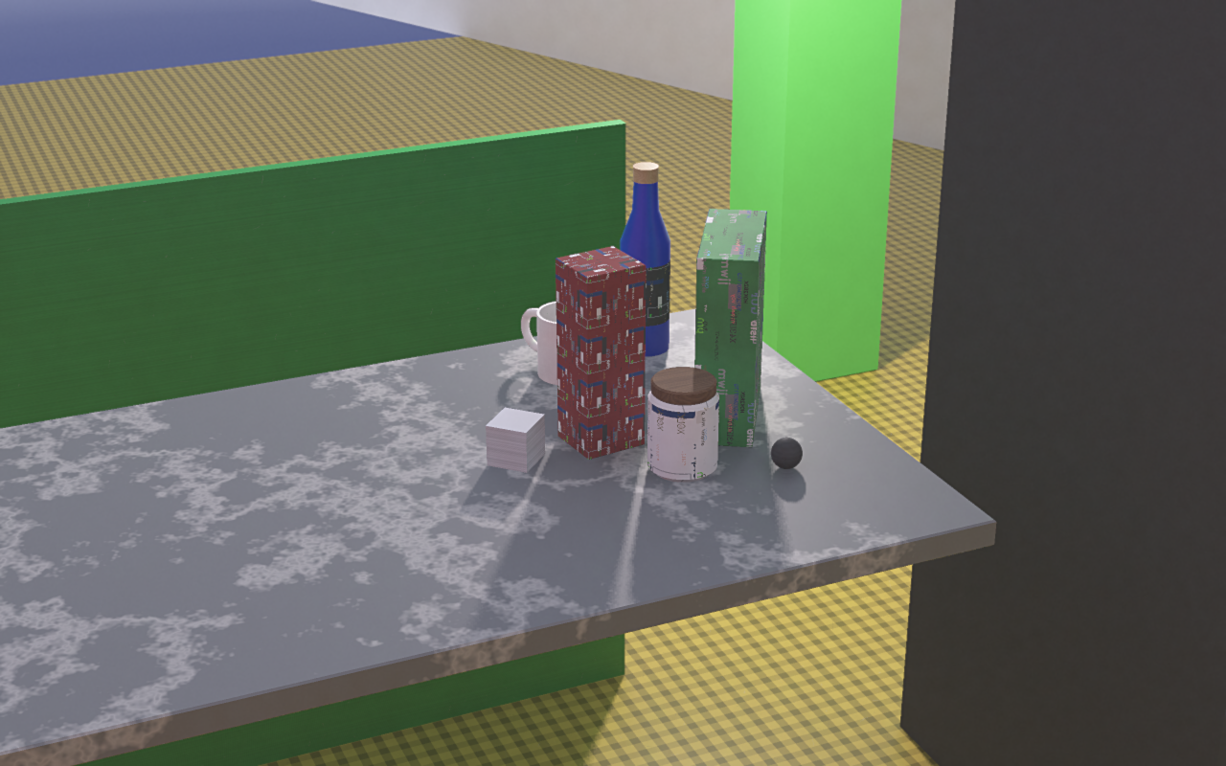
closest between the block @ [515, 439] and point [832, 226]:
the block @ [515, 439]
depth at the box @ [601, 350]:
195 cm
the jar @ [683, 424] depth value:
192 cm
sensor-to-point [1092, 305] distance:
222 cm
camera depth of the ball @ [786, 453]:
196 cm
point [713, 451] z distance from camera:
195 cm
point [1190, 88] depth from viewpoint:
200 cm
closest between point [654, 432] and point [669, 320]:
point [654, 432]
